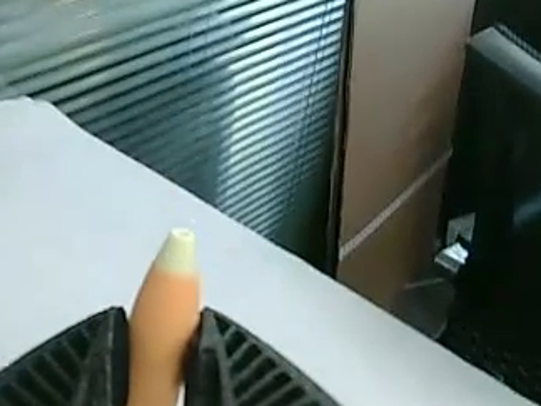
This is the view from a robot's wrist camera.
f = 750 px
The depth of pixel 202,405 is 12.5 centimeters.
From the pen located at 144,390 to pixel 386,390 it is 44.0 centimeters.
Relative to the camera, pixel 20,124 sits at a depth of 75.8 centimeters.
The distance from the camera to the pen located at 144,390 comes out to 13.5 centimeters.
The depth of pixel 25,319 is 54.5 centimeters.
